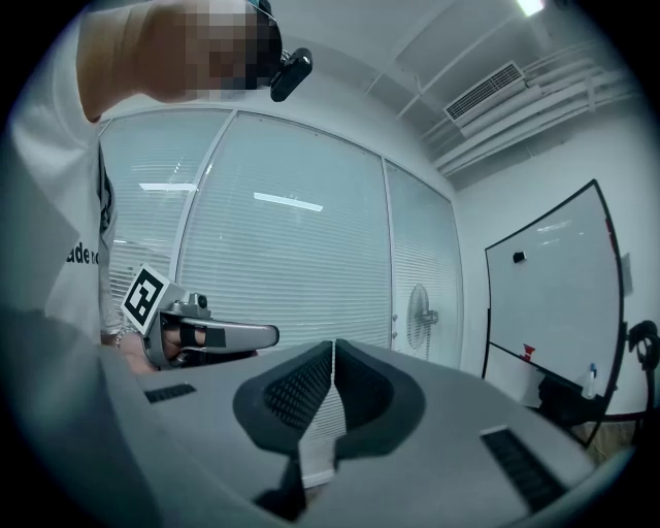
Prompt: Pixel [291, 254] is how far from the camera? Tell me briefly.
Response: 69.9 cm or so.

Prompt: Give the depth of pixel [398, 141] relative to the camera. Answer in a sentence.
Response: I'd say 122.7 cm.

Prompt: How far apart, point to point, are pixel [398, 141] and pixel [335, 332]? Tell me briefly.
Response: Around 173.2 cm, point to point.

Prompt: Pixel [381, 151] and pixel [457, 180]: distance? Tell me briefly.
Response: About 139.9 cm, straight-line.

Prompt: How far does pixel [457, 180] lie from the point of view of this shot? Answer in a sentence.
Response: Pixel [457, 180] sits about 160.9 cm away.

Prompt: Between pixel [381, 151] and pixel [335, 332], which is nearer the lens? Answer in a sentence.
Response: It's pixel [335, 332].

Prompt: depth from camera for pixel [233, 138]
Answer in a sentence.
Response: I'd estimate 63.2 cm.

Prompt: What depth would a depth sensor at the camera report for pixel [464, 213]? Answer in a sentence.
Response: It's about 152.4 cm away.

